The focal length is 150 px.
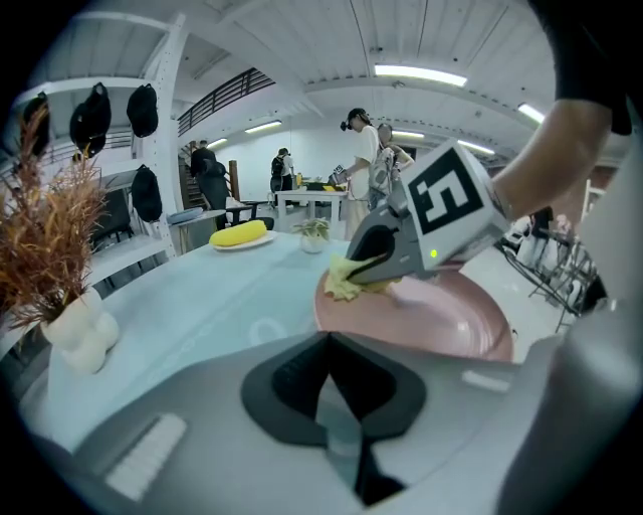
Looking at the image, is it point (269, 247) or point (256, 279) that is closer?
point (256, 279)

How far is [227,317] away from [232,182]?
430.9 cm

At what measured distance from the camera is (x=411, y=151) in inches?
143.86

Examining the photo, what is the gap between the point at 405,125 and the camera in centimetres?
316.8

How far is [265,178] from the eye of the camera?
13.568 ft

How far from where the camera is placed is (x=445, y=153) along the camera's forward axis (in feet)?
0.278

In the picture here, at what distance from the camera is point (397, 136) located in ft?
11.533

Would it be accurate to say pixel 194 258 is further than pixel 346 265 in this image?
Yes

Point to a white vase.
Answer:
(82, 332)

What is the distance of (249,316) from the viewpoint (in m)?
0.175

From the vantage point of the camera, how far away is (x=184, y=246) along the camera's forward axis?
2.752 feet

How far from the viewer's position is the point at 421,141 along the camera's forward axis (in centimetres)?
340.6

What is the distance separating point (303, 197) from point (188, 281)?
1149 mm

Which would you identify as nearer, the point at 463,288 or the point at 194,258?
the point at 463,288

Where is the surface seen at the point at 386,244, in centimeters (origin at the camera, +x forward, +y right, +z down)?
(20.3, 8.5, -1.6)

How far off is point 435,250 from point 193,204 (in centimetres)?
405.4

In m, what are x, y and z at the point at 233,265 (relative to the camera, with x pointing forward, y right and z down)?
(0.288, -0.193, 0.019)

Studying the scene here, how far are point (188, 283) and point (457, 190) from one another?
385 millimetres
